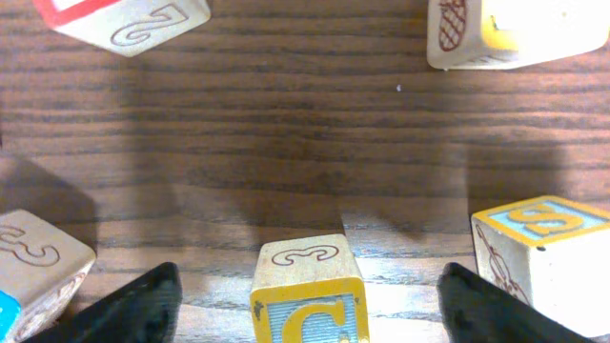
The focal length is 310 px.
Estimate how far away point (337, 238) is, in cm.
10.3
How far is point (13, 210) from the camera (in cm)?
10.2
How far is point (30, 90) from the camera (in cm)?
9.7
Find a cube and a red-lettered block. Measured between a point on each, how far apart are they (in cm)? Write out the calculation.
Cube: at (308, 300), depth ≈ 7.8 cm
Red-lettered block: at (126, 27), depth ≈ 7.7 cm
Offset across the image ≈ 8.3 cm
Depth offset = 7.8 - 7.7 = 0.1 cm
Total distance = √(offset across the image² + depth offset²) = √(8.3² + 0.1²) = 8.3 cm
